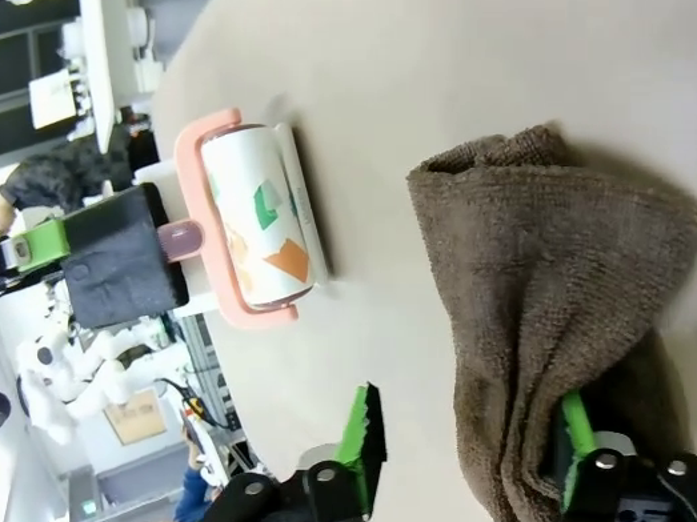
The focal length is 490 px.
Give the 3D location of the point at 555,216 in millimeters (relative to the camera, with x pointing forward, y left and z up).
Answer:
(130, -59, 13)

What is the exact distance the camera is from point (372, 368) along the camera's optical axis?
30.0 centimetres

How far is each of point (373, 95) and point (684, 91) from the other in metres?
0.145

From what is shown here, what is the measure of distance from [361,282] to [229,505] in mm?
193

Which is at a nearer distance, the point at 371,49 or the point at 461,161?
the point at 461,161

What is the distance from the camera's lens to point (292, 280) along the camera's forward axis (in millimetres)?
281

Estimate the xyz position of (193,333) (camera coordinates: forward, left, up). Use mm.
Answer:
(1878, 623, -290)

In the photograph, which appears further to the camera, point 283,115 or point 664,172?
point 283,115

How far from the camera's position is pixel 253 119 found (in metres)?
0.347

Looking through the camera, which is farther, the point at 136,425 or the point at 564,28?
the point at 136,425

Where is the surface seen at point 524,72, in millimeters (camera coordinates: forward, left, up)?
(148, -58, 64)

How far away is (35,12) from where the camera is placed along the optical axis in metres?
4.342

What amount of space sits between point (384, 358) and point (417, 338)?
4.2 centimetres

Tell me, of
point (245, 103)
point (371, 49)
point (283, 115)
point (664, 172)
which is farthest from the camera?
point (245, 103)

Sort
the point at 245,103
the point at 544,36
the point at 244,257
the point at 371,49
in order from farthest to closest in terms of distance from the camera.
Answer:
the point at 245,103 > the point at 244,257 > the point at 371,49 > the point at 544,36

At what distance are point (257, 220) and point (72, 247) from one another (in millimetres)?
124

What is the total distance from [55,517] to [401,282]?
219.45 inches

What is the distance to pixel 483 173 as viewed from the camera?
0.138 meters

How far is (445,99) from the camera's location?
0.600 ft

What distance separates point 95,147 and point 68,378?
908 millimetres

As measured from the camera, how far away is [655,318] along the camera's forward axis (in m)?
0.130

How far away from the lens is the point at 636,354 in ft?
0.441

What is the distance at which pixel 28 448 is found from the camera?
4141 mm
